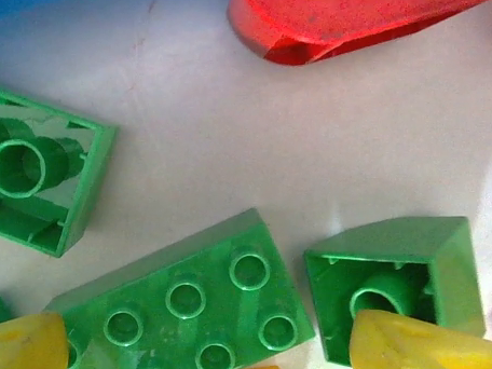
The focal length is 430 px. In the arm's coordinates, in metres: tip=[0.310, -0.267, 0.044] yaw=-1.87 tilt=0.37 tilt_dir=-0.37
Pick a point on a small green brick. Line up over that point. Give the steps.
Small green brick: pixel (395, 284)
Going straight down, the gripper lands at: (207, 321)
Error right in the picture ≈ 0.042 m
Error up in the picture ≈ 0.009 m
Picture right, in the arm's axes = (cos(yaw), sin(yaw)) = (cos(-1.87), sin(-1.87)) = (-0.295, -0.956)
Picture up, in the arm's axes = (-sin(yaw), cos(yaw)) = (0.956, -0.295)
Move = error right * picture right + error up * picture up = 0.042 * (-0.295, -0.956) + 0.009 * (0.956, -0.295) = (-0.004, -0.043) m
Goal = tip + move = (0.310, -0.267) + (-0.004, -0.043) = (0.306, -0.310) m
Distance to move = sqrt((-0.004)^2 + (-0.043)^2) = 0.043 m
Lined up to begin with (within 0.02 m)? 0.043 >= 0.02, so no
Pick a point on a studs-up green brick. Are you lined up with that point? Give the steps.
Studs-up green brick: pixel (179, 332)
Going straight down, the gripper lands at: (207, 321)
Error right in the picture ≈ -0.006 m
Error up in the picture ≈ -0.003 m
Picture right, in the arm's axes = (cos(yaw), sin(yaw)) = (cos(-1.87), sin(-1.87)) = (-0.295, -0.956)
Picture up, in the arm's axes = (-sin(yaw), cos(yaw)) = (0.956, -0.295)
Move = error right * picture right + error up * picture up = -0.006 * (-0.295, -0.956) + (-0.003) * (0.956, -0.295) = (-0.001, 0.007) m
Goal = tip + move = (0.310, -0.267) + (-0.001, 0.007) = (0.309, -0.260) m
Distance to move = sqrt((-0.001)^2 + 0.007^2) = 0.007 m
Lined up (within 0.02 m)? 0.007 < 0.02, so yes
